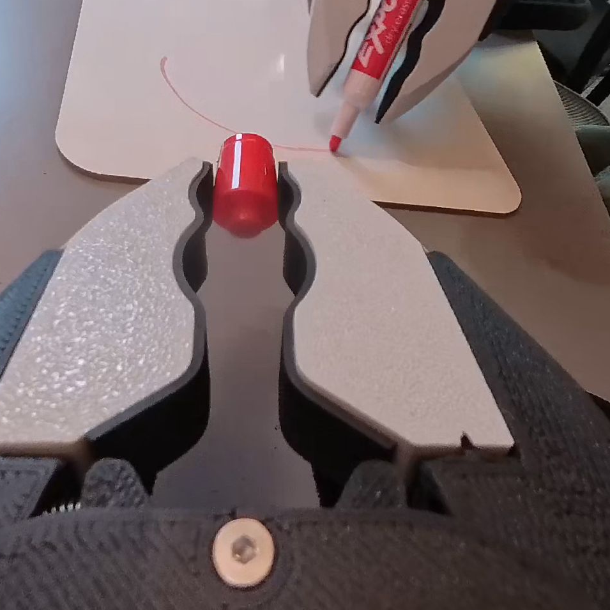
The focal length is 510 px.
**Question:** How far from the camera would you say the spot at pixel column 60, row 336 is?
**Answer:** Looking through the camera, the spot at pixel column 60, row 336 is about 76 mm away.

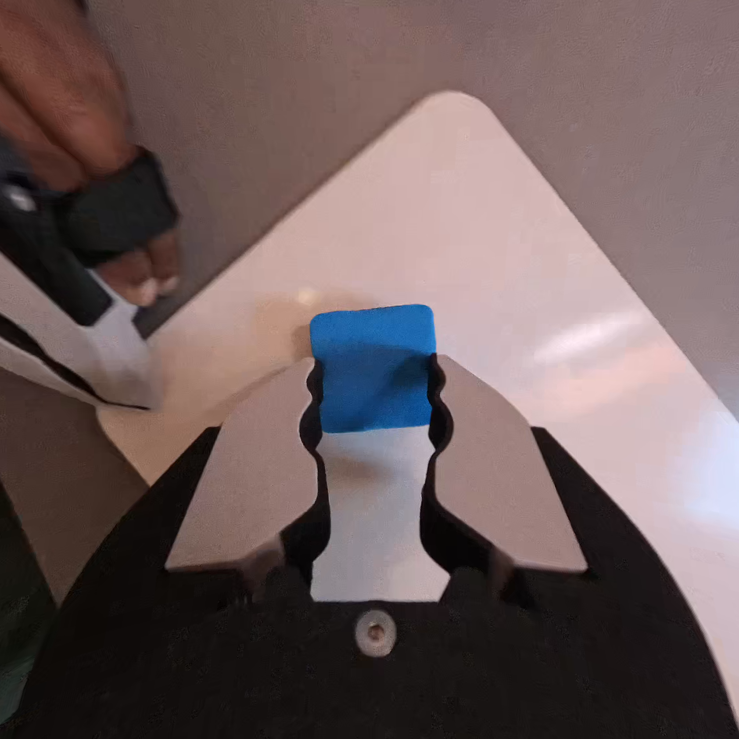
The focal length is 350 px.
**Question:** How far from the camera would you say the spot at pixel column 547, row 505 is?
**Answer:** Looking through the camera, the spot at pixel column 547, row 505 is about 70 mm away.

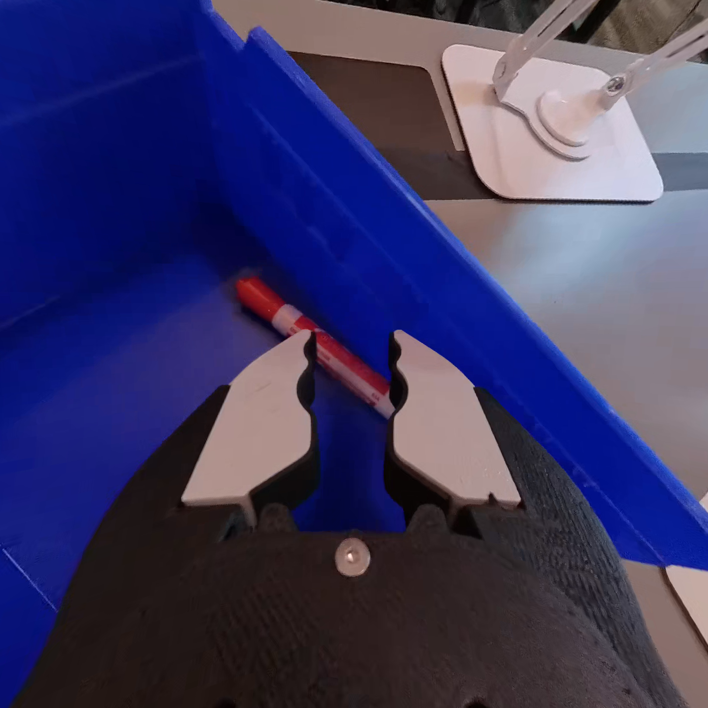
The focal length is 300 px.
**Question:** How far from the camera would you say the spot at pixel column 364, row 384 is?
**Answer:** Looking through the camera, the spot at pixel column 364, row 384 is about 166 mm away.

